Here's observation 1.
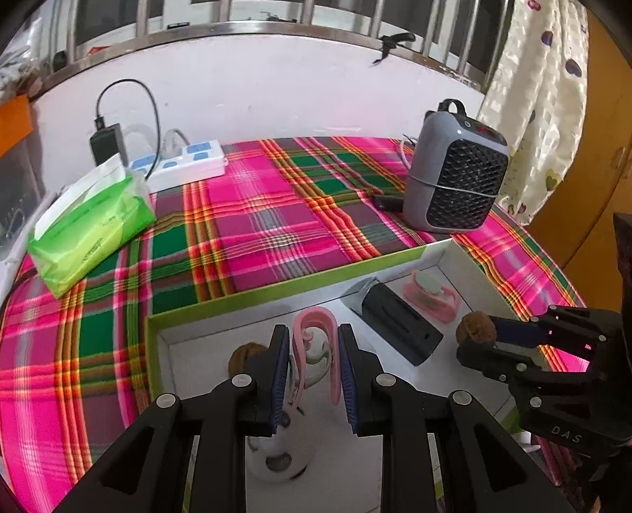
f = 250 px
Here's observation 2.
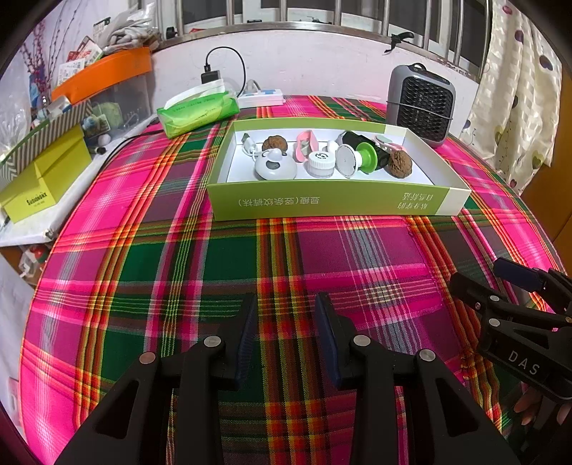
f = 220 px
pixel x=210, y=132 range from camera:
30 centimetres
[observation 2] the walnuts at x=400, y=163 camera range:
20 centimetres
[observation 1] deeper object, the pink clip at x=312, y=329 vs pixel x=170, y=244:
pixel x=170, y=244
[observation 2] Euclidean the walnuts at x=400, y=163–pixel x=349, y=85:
45 centimetres
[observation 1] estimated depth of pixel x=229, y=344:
15 centimetres
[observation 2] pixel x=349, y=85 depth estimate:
48 centimetres
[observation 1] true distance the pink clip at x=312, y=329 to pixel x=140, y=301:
14 centimetres
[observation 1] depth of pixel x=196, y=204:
25 centimetres
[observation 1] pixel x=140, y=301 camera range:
16 centimetres
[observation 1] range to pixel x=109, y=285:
16 centimetres
